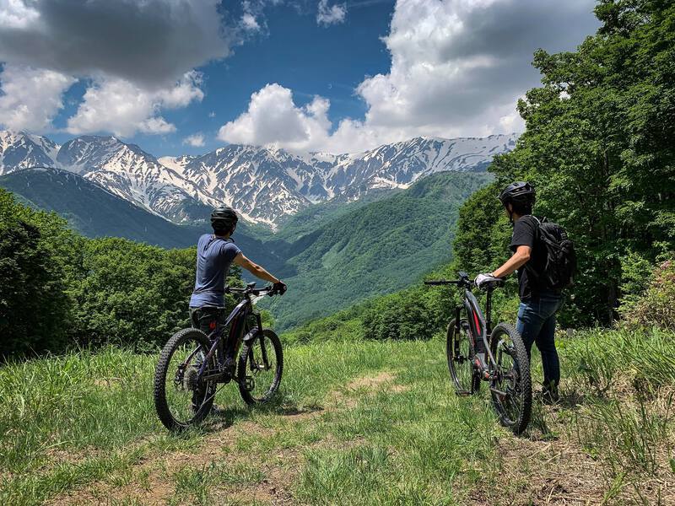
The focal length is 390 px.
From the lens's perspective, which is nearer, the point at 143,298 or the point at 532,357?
the point at 532,357

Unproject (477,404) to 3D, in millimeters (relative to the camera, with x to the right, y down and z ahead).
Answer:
(1712, 1857, 4762)

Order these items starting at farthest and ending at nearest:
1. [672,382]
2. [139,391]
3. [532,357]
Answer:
[532,357]
[139,391]
[672,382]

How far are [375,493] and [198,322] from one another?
3.20 m

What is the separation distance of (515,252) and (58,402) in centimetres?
548

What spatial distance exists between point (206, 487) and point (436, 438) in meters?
2.05

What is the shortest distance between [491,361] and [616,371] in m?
1.55

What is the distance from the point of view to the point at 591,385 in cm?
461

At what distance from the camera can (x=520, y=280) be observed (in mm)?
4445

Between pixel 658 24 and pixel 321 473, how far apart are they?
2355cm

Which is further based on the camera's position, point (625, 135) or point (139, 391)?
point (625, 135)

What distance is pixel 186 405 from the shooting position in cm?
457

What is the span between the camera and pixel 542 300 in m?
4.19

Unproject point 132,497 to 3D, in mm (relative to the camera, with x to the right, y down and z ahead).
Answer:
(-1569, 1866, 2967)

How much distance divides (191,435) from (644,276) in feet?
60.4

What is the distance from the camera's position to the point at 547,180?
64.3ft

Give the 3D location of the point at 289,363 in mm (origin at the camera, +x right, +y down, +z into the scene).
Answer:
(-990, 2286, 8062)

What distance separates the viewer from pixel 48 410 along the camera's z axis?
4.36m

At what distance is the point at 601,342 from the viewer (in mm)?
5473

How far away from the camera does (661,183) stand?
642 inches

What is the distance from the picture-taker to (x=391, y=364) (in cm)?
798

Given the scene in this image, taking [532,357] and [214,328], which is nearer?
[214,328]

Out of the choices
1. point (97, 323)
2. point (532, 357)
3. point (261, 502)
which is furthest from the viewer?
point (97, 323)
